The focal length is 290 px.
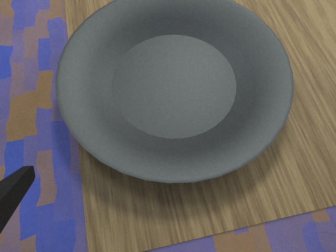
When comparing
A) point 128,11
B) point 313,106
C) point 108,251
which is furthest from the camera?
point 128,11

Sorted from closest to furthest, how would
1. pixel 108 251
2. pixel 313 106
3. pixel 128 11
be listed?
pixel 108 251, pixel 313 106, pixel 128 11

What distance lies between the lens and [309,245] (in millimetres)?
195

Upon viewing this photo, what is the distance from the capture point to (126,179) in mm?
214

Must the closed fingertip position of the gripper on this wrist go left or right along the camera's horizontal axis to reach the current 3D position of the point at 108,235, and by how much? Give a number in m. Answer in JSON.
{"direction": "left", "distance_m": 0.048}

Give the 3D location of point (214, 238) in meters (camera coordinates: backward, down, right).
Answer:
(-0.197, 0.075, 0.031)

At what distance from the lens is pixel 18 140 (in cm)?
22.9

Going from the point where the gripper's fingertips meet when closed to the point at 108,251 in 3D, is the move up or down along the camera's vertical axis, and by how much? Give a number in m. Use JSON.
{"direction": "down", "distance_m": 0.068}

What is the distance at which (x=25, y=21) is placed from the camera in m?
0.284

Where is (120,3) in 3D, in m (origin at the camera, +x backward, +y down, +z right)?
(-0.264, -0.110, -0.043)

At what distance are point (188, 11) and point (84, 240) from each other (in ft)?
0.688

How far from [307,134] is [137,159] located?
13.4 cm

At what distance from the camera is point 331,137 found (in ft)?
0.752

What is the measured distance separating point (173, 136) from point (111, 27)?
115 millimetres

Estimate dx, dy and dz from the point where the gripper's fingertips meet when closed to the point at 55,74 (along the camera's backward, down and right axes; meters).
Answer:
(-0.158, -0.058, -0.106)

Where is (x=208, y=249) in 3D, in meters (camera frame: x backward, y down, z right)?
(-0.194, 0.082, 0.026)

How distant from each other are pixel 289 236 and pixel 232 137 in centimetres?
7.7

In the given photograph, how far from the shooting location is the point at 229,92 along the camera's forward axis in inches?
9.56

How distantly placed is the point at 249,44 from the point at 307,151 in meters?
0.101

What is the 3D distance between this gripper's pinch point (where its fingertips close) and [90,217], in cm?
12.9

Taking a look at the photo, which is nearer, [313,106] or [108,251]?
[108,251]

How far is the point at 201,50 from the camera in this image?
0.860 ft

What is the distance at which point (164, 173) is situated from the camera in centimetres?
19.5

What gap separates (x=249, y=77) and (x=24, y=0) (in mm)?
236

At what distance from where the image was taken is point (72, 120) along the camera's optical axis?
0.212 meters
